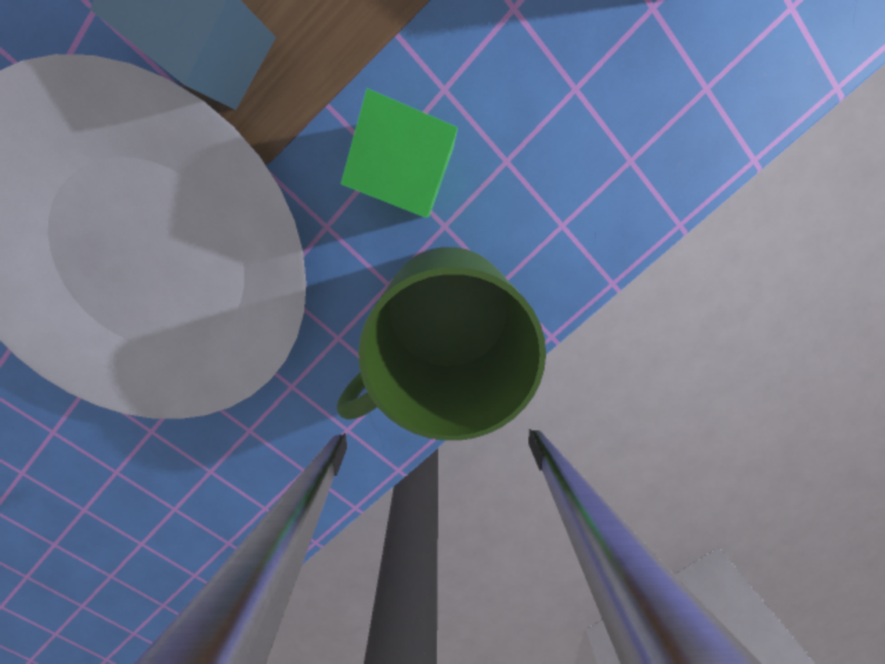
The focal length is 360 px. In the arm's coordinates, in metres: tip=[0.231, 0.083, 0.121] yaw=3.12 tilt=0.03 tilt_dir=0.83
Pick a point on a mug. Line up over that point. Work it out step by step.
Mug: at (448, 349)
Spot straight below the gripper: (439, 325)
Error right in the picture ≈ 0.006 m
Error up in the picture ≈ -0.018 m
Picture right, in the arm's axes = (cos(yaw), sin(yaw)) = (cos(3.12), sin(3.12)) = (-1.000, 0.022)
Picture up, in the arm's axes = (-sin(yaw), cos(yaw)) = (-0.022, -1.000)
Move = error right * picture right + error up * picture up = 0.006 * (-1.000, 0.022) + (-0.018) * (-0.022, -1.000) = (-0.006, 0.018) m
Target = tip + move = (0.231, 0.083) + (-0.006, 0.018) = (0.225, 0.101) m
Length of the move = sqrt((-0.006)^2 + 0.018^2) = 0.019 m
Lined up to begin with (within 0.02 m)? 0.019 < 0.02, so yes
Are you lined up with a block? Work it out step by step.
Block: at (398, 154)
Spot straight below the gripper: (439, 325)
Error right in the picture ≈ -0.017 m
Error up in the picture ≈ 0.102 m
Picture right, in the arm's axes = (cos(yaw), sin(yaw)) = (cos(3.12), sin(3.12)) = (-1.000, 0.022)
Picture up, in the arm's axes = (-sin(yaw), cos(yaw)) = (-0.022, -1.000)
Move = error right * picture right + error up * picture up = -0.017 * (-1.000, 0.022) + 0.102 * (-0.022, -1.000) = (0.015, -0.102) m
Target = tip + move = (0.231, 0.083) + (0.015, -0.102) = (0.246, -0.019) m
Length of the move = sqrt(0.015^2 + (-0.102)^2) = 0.103 m
Lined up (within 0.02 m)? 0.103 >= 0.02, so no
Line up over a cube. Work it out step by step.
Cube: at (195, 40)
Spot straight below the gripper: (439, 325)
Error right in the picture ≈ -0.108 m
Error up in the picture ≈ 0.151 m
Picture right, in the arm's axes = (cos(yaw), sin(yaw)) = (cos(3.12), sin(3.12)) = (-1.000, 0.022)
Picture up, in the arm's axes = (-sin(yaw), cos(yaw)) = (-0.022, -1.000)
Move = error right * picture right + error up * picture up = -0.108 * (-1.000, 0.022) + 0.151 * (-0.022, -1.000) = (0.105, -0.153) m
Target = tip + move = (0.231, 0.083) + (0.105, -0.153) = (0.336, -0.070) m
Length of the move = sqrt(0.105^2 + (-0.153)^2) = 0.186 m
Lined up to begin with (within 0.02 m)? 0.186 >= 0.02, so no
